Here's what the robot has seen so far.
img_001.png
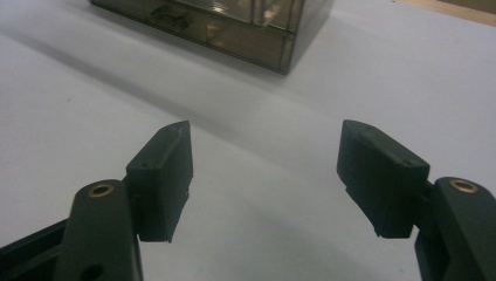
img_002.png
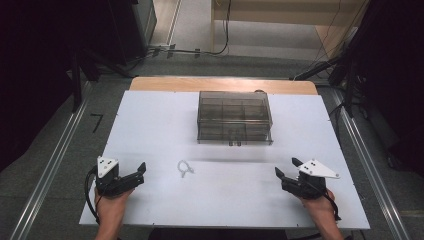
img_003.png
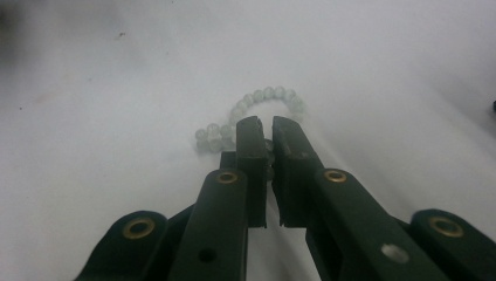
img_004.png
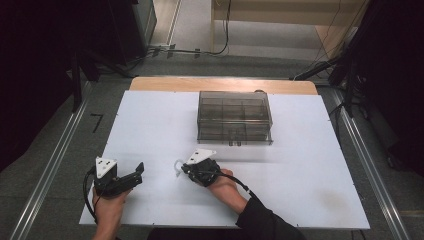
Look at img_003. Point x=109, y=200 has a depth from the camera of 11 centimeters.
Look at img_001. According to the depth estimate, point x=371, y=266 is 13 centimeters from the camera.
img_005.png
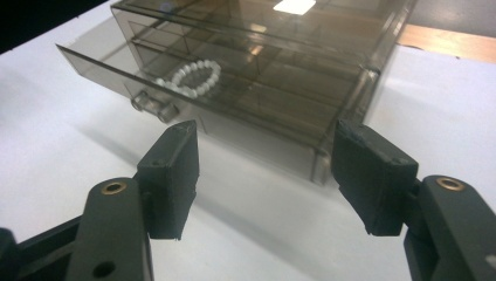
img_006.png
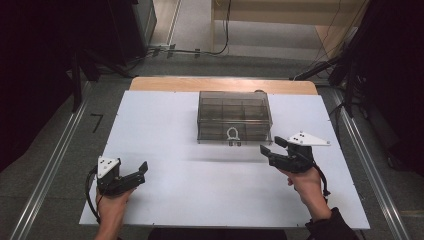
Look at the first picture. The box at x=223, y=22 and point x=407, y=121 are 17 centimeters apart.
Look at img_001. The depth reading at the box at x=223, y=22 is 21 centimeters.
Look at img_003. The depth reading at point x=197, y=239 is 5 centimeters.
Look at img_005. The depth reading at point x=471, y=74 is 28 centimeters.
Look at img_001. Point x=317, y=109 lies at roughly 20 centimeters from the camera.
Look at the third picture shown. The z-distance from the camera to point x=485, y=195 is 11 centimeters.
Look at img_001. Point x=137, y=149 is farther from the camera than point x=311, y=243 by 3 centimeters.
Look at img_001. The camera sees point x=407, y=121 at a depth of 20 centimeters.
